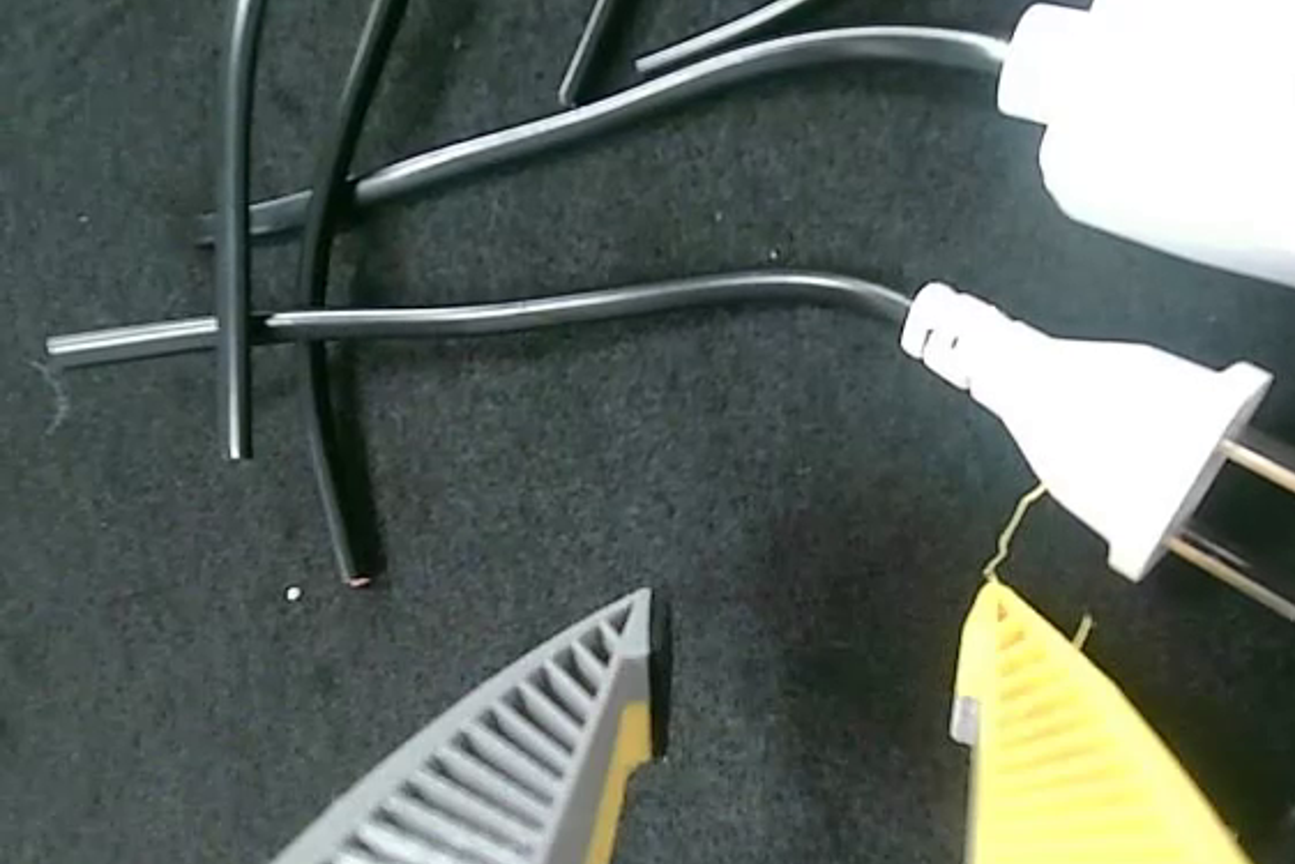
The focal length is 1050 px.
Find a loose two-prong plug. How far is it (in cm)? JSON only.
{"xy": [1107, 418], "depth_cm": 11.1}
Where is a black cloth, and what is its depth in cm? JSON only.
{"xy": [692, 475], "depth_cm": 14.2}
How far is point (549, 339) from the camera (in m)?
0.150
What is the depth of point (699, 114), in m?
0.143
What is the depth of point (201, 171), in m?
0.173
